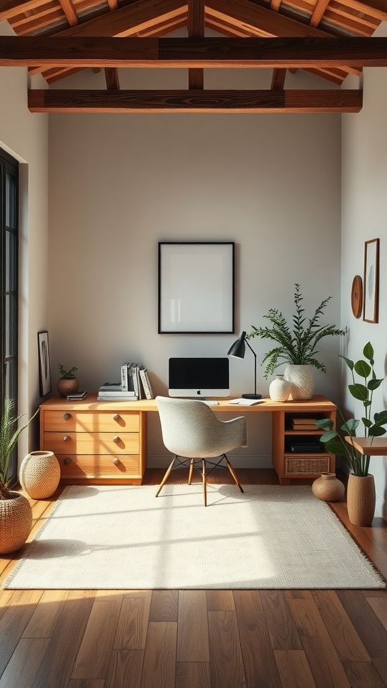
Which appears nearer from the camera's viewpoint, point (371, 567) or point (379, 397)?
point (371, 567)

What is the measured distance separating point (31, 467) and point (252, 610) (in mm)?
2116

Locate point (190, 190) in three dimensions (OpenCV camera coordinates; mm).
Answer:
(-25, -1248, 5430)

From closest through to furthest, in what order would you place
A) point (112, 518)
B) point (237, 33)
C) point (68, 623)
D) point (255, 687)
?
point (255, 687) → point (68, 623) → point (112, 518) → point (237, 33)

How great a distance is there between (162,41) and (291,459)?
2.94m

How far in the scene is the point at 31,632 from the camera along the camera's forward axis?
2.67 metres

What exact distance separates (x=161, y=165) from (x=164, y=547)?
3.12 metres

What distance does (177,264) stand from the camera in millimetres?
5438

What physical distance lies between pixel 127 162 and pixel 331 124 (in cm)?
168

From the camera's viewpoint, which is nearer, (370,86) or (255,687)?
(255,687)

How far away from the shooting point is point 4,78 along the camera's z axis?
4188 millimetres

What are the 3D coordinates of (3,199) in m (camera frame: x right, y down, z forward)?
(-1.28, -0.98, 4.52)

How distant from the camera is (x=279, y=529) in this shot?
12.9 feet

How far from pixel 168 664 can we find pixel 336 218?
155 inches

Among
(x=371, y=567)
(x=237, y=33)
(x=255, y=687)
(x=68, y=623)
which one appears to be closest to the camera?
(x=255, y=687)

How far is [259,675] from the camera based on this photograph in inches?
92.9

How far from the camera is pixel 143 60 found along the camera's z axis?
11.9 feet

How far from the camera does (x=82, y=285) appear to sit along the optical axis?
215 inches

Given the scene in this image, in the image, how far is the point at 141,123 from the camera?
5.41 meters

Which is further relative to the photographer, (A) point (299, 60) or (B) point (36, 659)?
(A) point (299, 60)

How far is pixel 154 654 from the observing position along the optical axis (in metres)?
2.51

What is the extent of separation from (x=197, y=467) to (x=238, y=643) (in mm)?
2896

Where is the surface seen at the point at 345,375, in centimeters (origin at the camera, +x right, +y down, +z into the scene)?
(122, 26, 536)
